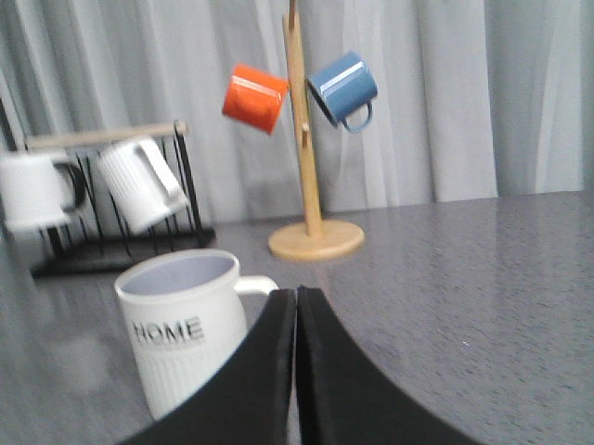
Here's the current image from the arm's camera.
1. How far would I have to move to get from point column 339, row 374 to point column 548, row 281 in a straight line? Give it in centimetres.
44.4
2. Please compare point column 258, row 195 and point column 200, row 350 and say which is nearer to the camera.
point column 200, row 350
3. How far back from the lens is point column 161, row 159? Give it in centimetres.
57.2
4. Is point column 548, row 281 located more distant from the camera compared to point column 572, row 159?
Nope
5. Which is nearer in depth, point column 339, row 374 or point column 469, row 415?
point column 339, row 374
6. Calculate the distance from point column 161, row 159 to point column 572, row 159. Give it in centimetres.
60.6
